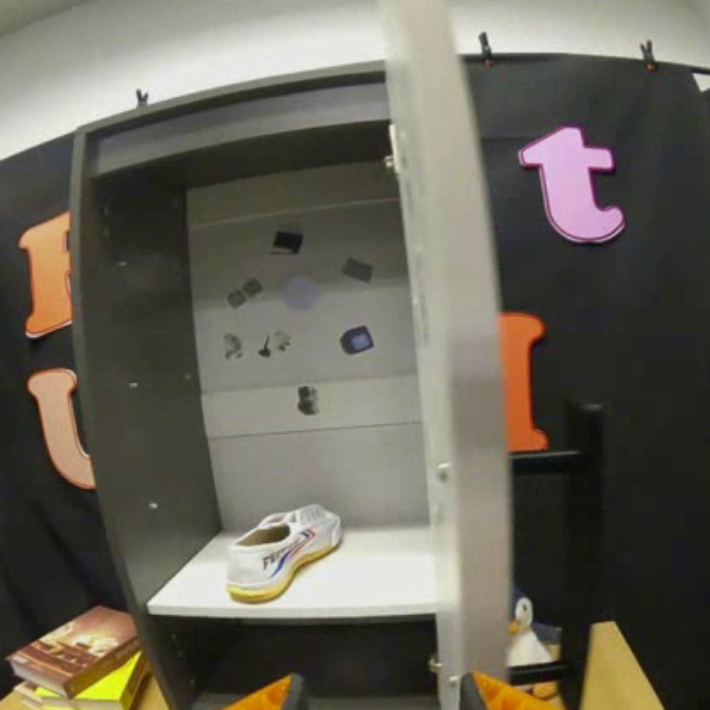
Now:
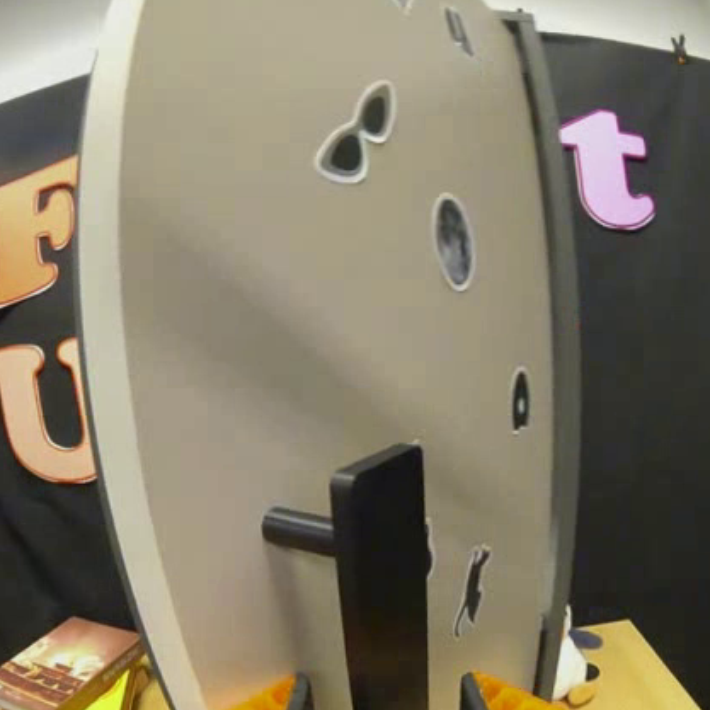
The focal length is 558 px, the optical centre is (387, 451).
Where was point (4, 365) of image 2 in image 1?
[42, 386]
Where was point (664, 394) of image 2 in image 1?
[641, 401]
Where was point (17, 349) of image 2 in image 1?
[53, 373]
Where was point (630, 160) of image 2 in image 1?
[597, 174]
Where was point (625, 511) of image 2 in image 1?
[607, 516]
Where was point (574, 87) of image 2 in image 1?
[541, 106]
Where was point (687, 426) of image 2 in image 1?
[666, 432]
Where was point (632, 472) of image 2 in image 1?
[612, 478]
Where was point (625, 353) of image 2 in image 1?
[599, 363]
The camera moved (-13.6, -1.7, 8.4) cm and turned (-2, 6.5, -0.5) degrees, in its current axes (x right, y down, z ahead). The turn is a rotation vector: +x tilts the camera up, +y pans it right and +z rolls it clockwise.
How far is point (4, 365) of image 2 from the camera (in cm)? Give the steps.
In image 1: (42, 386)
Lens distortion: too large to triangulate
Estimated depth ≈ 84.3 cm
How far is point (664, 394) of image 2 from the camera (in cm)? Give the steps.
In image 1: (641, 401)
Lens distortion: too large to triangulate
Estimated depth ≈ 90.2 cm
